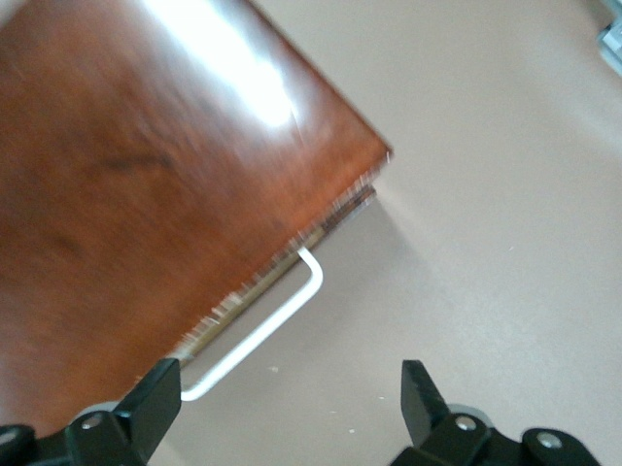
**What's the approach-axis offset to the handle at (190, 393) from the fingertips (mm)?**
142 mm

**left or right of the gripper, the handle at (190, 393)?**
left

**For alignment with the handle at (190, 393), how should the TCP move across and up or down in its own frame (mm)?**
left: 93 mm, down: 82 mm

